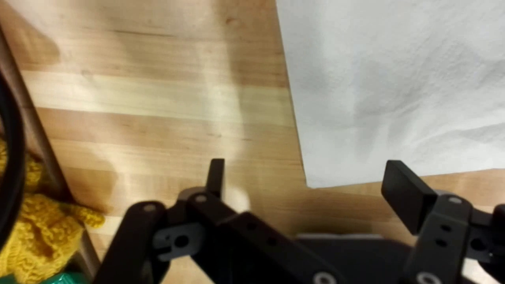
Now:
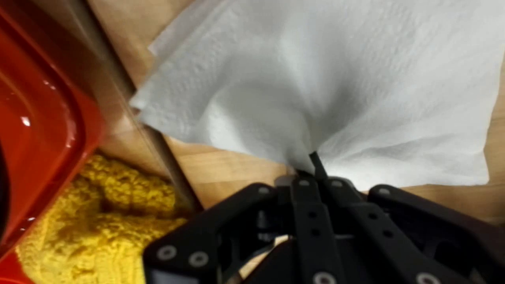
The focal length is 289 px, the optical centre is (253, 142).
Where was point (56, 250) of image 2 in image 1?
out of view
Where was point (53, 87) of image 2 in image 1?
out of view
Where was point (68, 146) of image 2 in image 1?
out of view
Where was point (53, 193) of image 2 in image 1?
out of view
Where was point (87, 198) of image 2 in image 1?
out of view
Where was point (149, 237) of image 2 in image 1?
hidden
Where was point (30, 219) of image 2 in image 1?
out of view
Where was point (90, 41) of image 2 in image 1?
out of view
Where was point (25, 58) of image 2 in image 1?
out of view
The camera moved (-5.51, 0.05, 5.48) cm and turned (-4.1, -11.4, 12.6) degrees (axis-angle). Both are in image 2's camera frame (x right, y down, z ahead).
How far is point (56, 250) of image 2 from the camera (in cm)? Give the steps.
Match in image 1: out of view, so can't triangulate
Depth ≈ 14.9 cm
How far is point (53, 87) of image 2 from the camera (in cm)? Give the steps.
Match in image 1: out of view, so can't triangulate
Depth ≈ 12.5 cm
